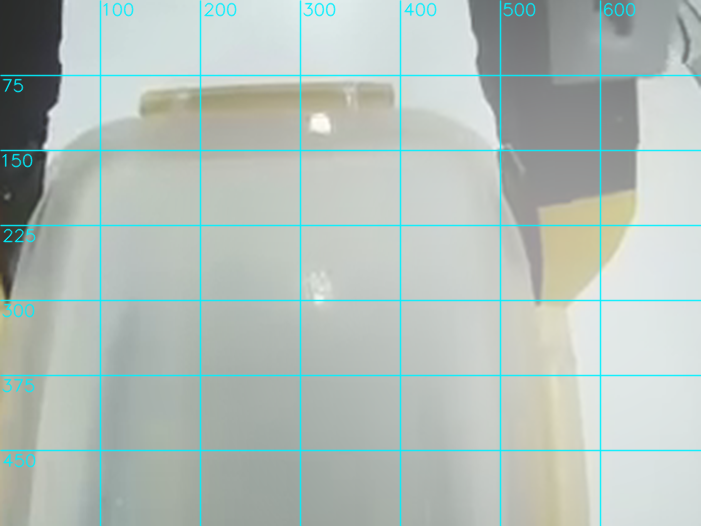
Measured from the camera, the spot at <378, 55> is 24.8 centimeters away.
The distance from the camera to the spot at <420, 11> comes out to 27.6 centimeters.
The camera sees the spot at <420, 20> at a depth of 27.0 centimeters.
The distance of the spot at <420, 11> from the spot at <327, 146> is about 14.8 centimeters.
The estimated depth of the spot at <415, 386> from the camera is 15.1 centimeters.
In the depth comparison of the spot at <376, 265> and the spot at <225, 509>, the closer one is the spot at <225, 509>.
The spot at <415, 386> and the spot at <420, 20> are 21.1 centimeters apart.
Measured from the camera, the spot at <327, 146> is 18.5 centimeters away.
